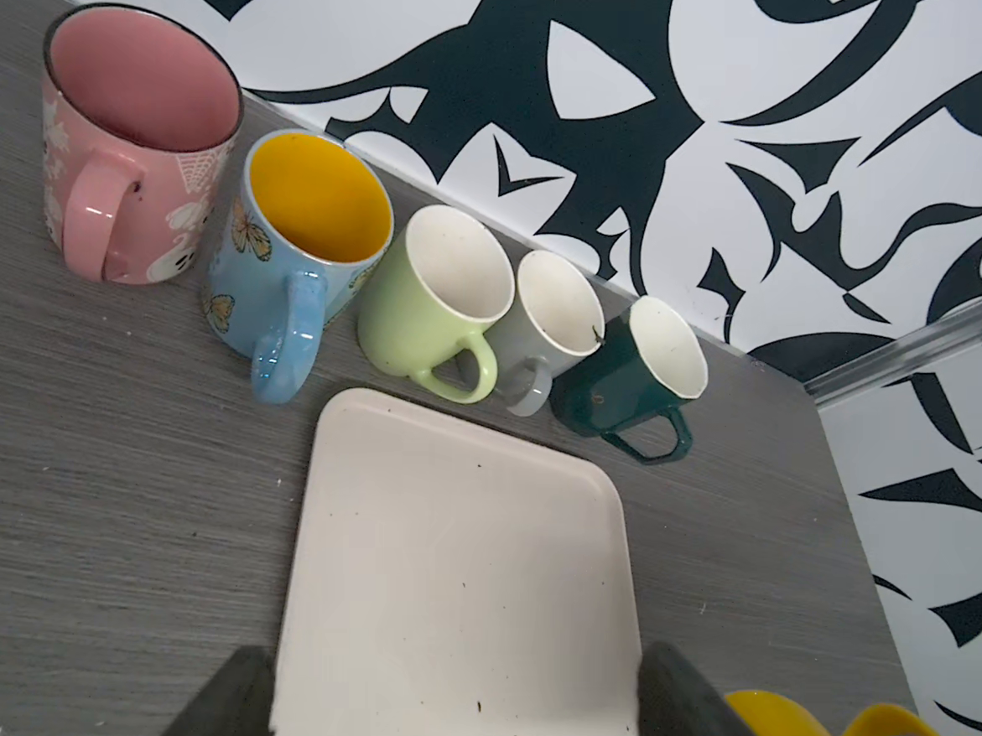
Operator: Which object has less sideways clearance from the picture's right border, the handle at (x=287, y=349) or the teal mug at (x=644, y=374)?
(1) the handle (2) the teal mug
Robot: (2) the teal mug
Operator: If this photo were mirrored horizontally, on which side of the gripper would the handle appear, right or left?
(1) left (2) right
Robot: (2) right
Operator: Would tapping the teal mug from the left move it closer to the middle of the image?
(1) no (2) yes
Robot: (1) no
